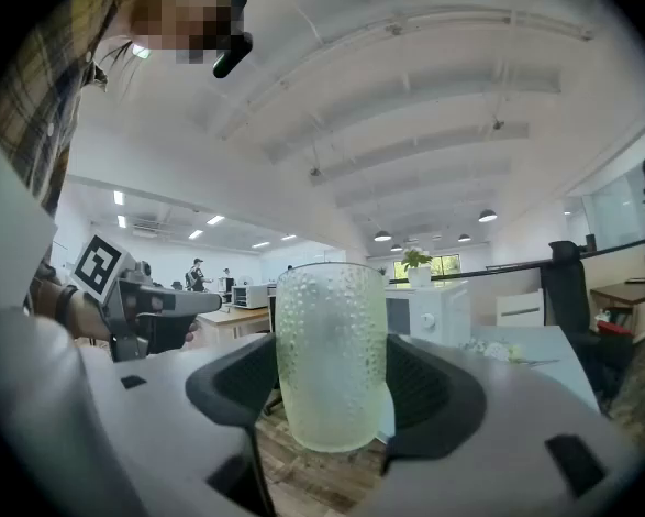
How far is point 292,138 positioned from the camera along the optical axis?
274.6 centimetres

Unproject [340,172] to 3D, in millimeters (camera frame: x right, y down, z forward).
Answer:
(423, -2178, 3875)

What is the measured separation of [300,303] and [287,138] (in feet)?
11.787

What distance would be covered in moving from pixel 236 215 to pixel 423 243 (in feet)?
21.226

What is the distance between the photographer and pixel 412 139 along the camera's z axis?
2.704 metres

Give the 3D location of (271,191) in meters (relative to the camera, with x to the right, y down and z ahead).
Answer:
(-1.120, -1.451, 3.435)

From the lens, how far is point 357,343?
0.078 meters

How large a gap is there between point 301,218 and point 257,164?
5.490 ft

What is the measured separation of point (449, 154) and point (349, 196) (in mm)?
3033

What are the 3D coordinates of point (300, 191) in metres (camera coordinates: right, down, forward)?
(-0.589, -1.738, 4.158)

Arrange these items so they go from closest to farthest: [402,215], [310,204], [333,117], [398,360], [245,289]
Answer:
[398,360], [245,289], [333,117], [310,204], [402,215]

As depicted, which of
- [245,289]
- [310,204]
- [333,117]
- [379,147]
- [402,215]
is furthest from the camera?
[402,215]

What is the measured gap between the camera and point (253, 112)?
1.924 meters

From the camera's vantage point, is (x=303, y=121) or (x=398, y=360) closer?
(x=398, y=360)

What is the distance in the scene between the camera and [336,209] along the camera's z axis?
5486mm

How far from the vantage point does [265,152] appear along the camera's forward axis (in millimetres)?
3094

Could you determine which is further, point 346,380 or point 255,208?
point 255,208

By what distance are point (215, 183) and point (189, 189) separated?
47.0 centimetres

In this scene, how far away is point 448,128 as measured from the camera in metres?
2.183

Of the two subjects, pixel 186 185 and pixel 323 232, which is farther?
pixel 323 232

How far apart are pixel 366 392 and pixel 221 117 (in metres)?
3.335

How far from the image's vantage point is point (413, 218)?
5.383m

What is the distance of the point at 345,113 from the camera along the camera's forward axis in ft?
7.304
